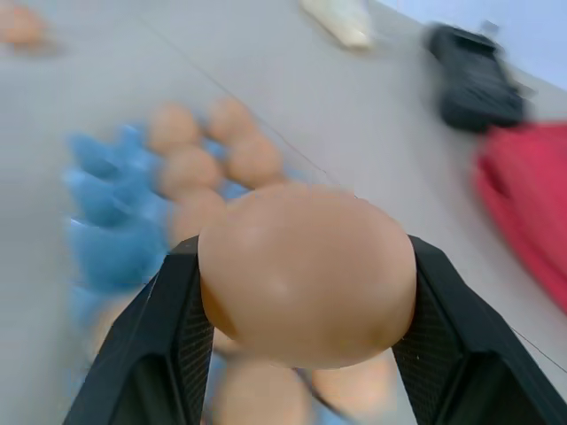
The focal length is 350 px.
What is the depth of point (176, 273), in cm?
7.2
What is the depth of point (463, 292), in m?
0.067
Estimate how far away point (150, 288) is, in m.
0.072
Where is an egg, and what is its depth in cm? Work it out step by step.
Position in the image: (307, 267)
Edges: (201, 276), (415, 276)
Apparent size = 415 − 201 = 214 px
Actual size ≈ 4.5 cm
Distance from the camera = focal length × actual size ÷ apparent size = 350 × 4.5 ÷ 214 = 7.4 cm
